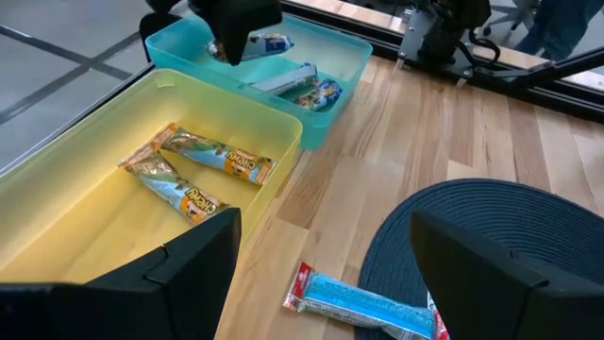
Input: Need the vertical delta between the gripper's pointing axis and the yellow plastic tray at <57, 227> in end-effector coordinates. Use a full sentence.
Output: The up/down move of the end effector in its own frame that lines it up with the yellow plastic tray at <57, 227> is 3.5 inches down.
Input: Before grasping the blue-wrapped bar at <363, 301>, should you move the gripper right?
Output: yep
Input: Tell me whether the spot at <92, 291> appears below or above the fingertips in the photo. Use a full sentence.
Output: The spot at <92, 291> appears below the fingertips in the photo.
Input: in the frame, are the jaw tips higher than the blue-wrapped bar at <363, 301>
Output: Yep.
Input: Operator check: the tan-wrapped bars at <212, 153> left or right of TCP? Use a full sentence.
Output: To center on the tan-wrapped bars at <212, 153>, the arm must translate left.
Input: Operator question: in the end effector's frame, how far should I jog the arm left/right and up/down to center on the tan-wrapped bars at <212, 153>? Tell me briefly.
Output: Move the gripper 4.4 inches left and 1.5 inches down.
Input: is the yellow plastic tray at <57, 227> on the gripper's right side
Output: nope
